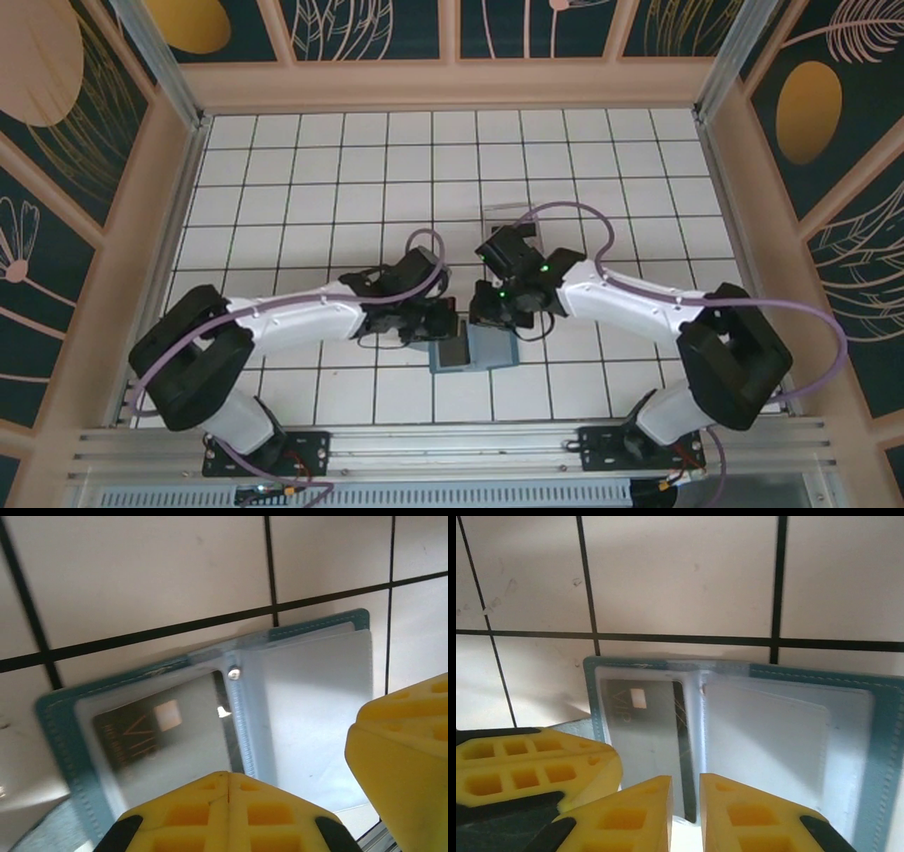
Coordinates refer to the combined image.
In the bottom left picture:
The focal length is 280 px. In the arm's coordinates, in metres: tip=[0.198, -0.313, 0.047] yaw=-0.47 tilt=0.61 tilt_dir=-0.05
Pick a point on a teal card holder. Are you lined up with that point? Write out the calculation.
Teal card holder: pixel (59, 726)
Spot straight below the gripper: (191, 754)
Offset right in the image: about -0.047 m
Offset up in the image: about 0.019 m
Image right, in the arm's axes = (cos(yaw), sin(yaw)) = (cos(-0.47), sin(-0.47)) = (0.892, -0.453)
Image up, in the arm's axes = (-sin(yaw), cos(yaw)) = (0.453, 0.892)
Move = offset right * image right + offset up * image up = -0.047 * (0.892, -0.453) + 0.019 * (0.453, 0.892) = (-0.033, 0.038) m
Target = tip + move = (0.198, -0.313) + (-0.033, 0.038) = (0.165, -0.275) m
Distance to move = sqrt((-0.033)^2 + 0.038^2) = 0.050 m
Lined up (within 0.02 m)? 0.050 >= 0.02, so no
